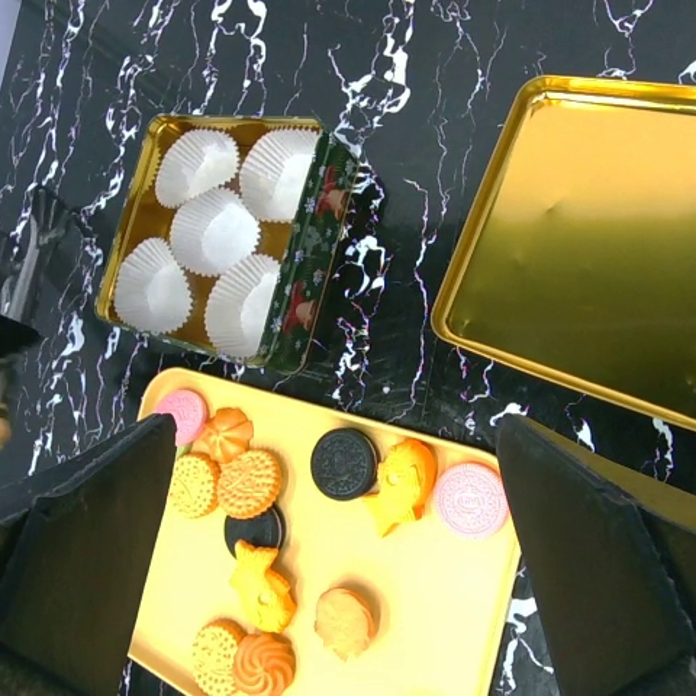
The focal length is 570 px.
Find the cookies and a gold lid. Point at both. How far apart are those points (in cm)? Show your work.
Cookies: at (344, 463), depth ≈ 36.5 cm
Gold lid: at (638, 247), depth ≈ 31.4 cm
Gap across the image ≈ 20.9 cm
Depth gap = 36.5 - 31.4 = 5.1 cm
Straight-line distance = √(gap across the image² + depth gap²) = √(20.9² + 5.1²) = 21.5 cm
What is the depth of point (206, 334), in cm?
42.4
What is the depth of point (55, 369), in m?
0.537
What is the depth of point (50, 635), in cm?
8.5
